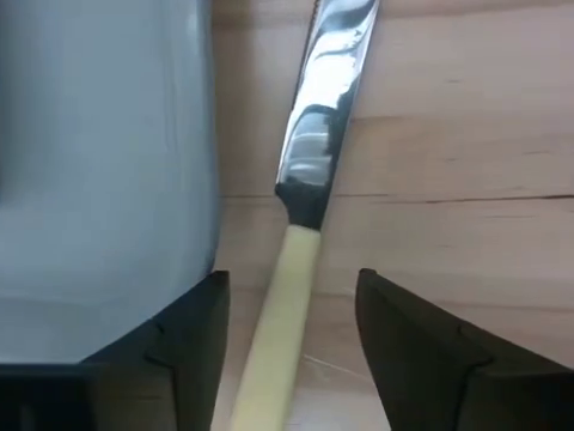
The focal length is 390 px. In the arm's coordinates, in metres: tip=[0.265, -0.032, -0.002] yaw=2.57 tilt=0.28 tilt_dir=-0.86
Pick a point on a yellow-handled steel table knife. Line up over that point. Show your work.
Yellow-handled steel table knife: pixel (304, 180)
Going straight down, the gripper lands at: (297, 273)
Gap right in the image ≈ 0.001 m
Gap up in the image ≈ 0.027 m
Image right, in the arm's axes = (cos(yaw), sin(yaw)) = (cos(2.57), sin(2.57)) = (-0.841, 0.541)
Image up, in the arm's axes = (-sin(yaw), cos(yaw)) = (-0.541, -0.841)
Move = gap right · image right + gap up · image up = 0.001 · (-0.841, 0.541) + 0.027 · (-0.541, -0.841) = (-0.015, -0.022) m
New position = tip + move = (0.265, -0.032) + (-0.015, -0.022) = (0.250, -0.054) m
Length of the move = √((-0.015)² + (-0.022)²) = 0.027 m
Lined up to begin with (within 0.02 m)? 0.027 ≥ 0.02, so no
